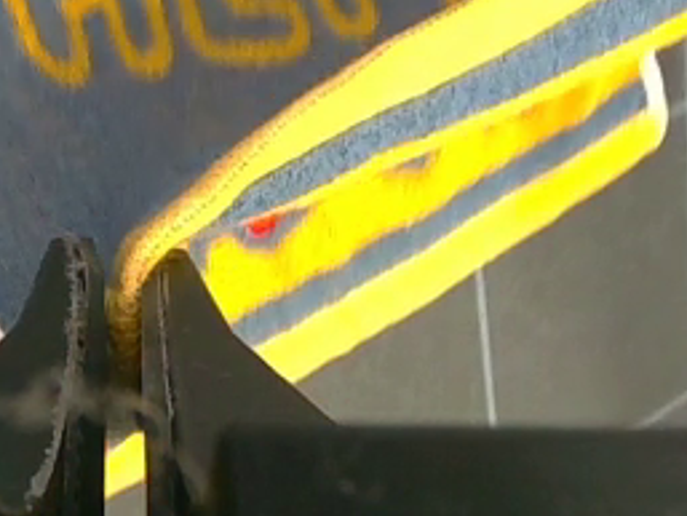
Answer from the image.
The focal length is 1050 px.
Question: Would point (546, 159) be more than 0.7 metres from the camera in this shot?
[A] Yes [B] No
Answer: [B] No

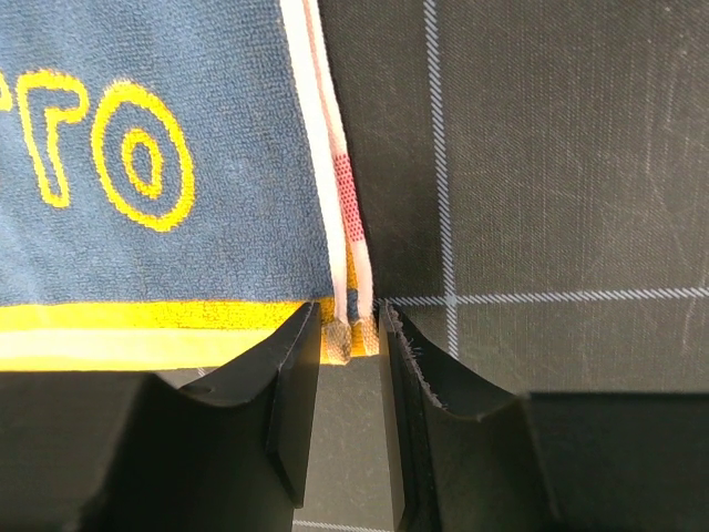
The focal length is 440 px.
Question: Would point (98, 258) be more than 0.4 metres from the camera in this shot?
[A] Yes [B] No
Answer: [B] No

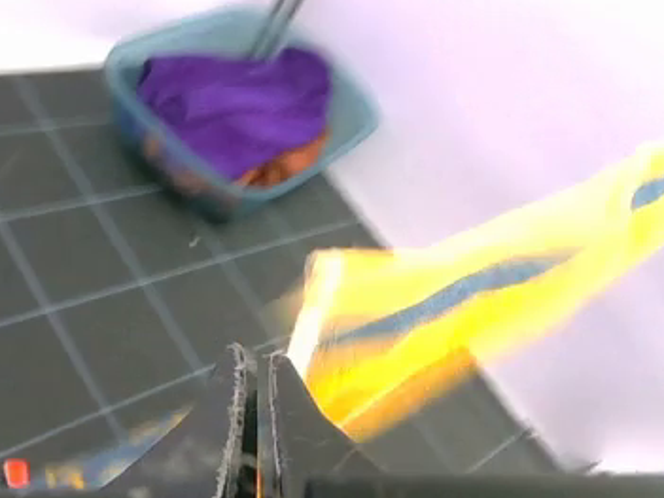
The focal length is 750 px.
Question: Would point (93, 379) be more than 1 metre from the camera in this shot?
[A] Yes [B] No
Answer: [B] No

